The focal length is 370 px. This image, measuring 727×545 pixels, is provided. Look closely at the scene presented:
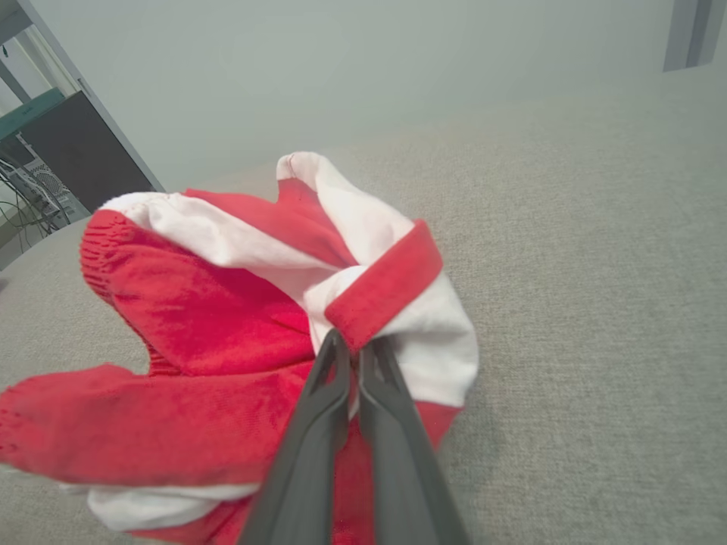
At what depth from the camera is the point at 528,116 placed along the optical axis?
298 millimetres

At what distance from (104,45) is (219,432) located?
82.5cm

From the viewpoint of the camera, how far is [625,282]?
0.15 metres

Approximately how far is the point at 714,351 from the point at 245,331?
159 mm

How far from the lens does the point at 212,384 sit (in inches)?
3.51

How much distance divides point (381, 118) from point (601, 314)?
0.59 m

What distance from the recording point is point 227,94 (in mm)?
676

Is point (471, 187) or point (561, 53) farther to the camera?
point (561, 53)

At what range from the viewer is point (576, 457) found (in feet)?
0.38

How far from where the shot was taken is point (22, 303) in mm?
332

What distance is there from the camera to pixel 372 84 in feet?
2.06

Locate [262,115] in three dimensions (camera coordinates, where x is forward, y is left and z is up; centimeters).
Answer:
(69.3, 18.5, 28.4)

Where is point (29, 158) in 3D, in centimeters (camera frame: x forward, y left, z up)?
(116.6, 107.7, 37.0)

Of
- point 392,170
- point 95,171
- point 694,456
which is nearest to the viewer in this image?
point 694,456

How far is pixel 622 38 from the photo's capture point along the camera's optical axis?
53.6 centimetres

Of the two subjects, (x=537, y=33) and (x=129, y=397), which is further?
(x=537, y=33)

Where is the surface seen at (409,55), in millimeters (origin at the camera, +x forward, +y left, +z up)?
(593, -68, 328)

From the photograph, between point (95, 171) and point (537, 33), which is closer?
point (537, 33)

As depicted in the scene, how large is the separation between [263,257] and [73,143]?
1.70 metres

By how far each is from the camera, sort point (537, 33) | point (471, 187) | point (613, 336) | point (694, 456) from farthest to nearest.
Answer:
point (537, 33) → point (471, 187) → point (613, 336) → point (694, 456)

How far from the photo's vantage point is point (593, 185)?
207 millimetres

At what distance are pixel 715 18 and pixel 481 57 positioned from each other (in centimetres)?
29.9

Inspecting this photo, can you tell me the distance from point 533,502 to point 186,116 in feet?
2.65
